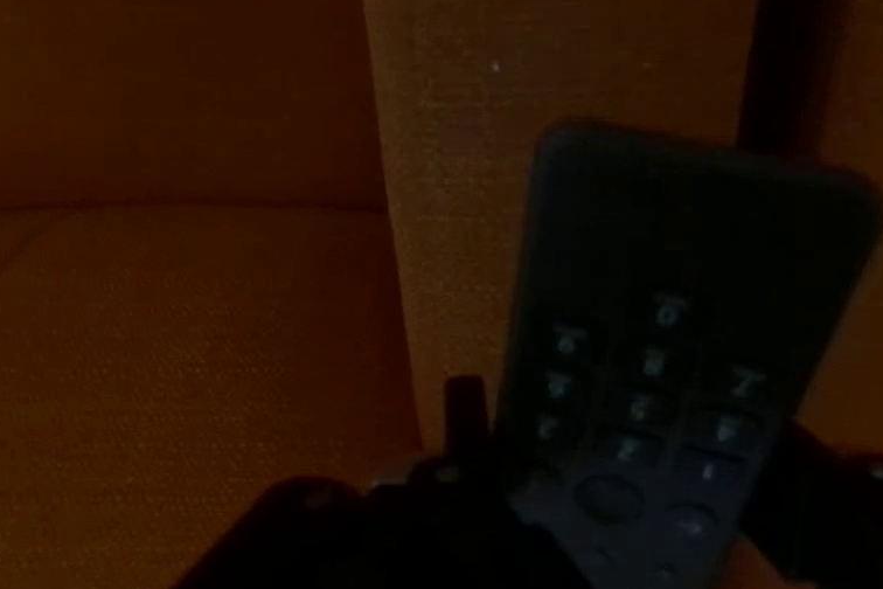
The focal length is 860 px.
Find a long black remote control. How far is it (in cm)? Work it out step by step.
Pixel: (697, 247)
Edge pixels: (508, 352), (796, 408)
Size in pixels = sqrt((796 - 508)^2 + (408 - 352)^2) = 293 px
Physical size: about 4.4 cm
Distance = focal length * physical size / size in pixels = 860 * 4.4 / 293 = 12.9 cm
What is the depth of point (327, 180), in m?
0.424
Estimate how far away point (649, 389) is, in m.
0.133
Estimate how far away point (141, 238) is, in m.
0.402
